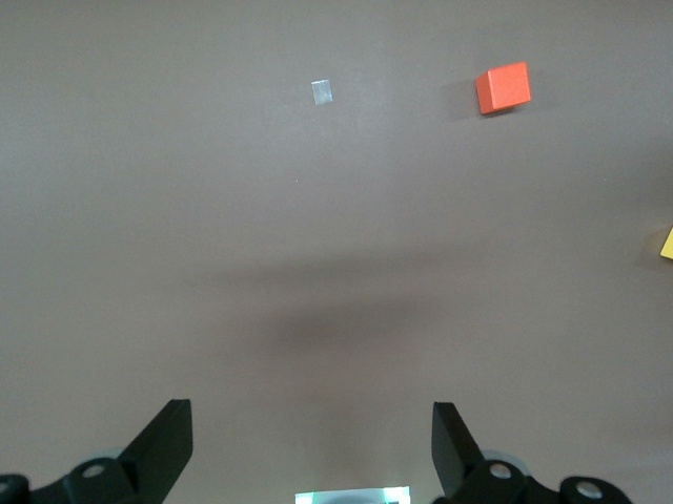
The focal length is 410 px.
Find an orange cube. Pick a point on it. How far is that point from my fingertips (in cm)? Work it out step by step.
Where the fingertips would meet: pixel (314, 410), depth ≈ 16.4 cm
Orange cube: pixel (503, 88), depth ≈ 51.6 cm
Ahead = object depth − fingertip depth = 51.6 − 16.4 = 35.2 cm
Right of the fingertips ≈ 21.9 cm
Down from the fingertips ≈ -27.7 cm
Distance = √(ahead² + right² + down²) = √(35.2² + 21.9² + (-27.7)²) = 49.9 cm
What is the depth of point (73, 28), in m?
0.539
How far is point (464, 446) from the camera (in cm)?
11.8
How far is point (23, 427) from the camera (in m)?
0.659
